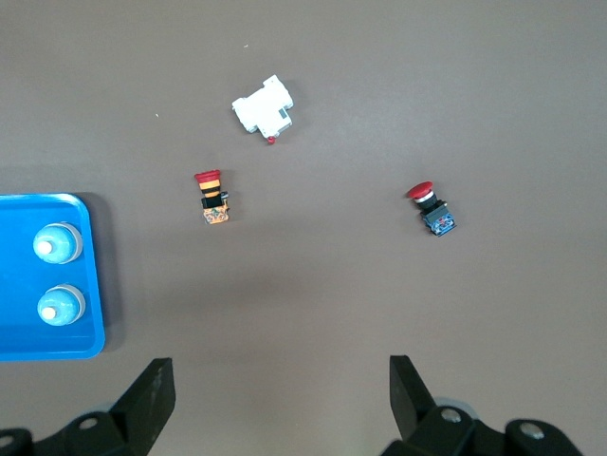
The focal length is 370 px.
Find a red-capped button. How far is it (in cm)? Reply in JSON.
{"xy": [422, 189], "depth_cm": 53.1}
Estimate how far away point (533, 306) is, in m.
0.58
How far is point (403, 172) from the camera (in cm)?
55.5
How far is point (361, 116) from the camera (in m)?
0.54
